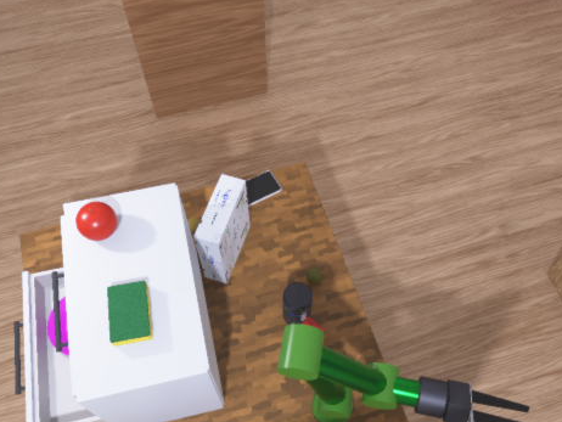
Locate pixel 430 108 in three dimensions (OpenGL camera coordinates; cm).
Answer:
(68.8, 47.1, -266.4)

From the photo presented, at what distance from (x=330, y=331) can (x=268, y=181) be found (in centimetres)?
44.0

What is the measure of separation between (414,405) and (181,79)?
1.816 meters

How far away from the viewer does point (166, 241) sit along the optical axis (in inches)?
43.97

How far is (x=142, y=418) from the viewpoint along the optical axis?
1.164 m

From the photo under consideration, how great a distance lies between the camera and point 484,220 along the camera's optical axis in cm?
236.2

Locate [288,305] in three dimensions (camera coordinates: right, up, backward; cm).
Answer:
(1.7, -20.6, -124.2)

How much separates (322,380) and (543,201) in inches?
70.50

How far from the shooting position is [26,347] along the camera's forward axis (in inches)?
48.16

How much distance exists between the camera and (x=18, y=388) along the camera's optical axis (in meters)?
1.215

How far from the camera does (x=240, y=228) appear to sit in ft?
4.510

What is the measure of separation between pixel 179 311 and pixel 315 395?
38.5cm

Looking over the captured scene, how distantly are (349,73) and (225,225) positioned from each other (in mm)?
1741

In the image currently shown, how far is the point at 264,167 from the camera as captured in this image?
2500 mm

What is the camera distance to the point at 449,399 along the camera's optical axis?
1.043 m

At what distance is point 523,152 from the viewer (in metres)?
2.537

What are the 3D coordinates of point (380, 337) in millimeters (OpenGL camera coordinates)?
(368, -470, -2110)
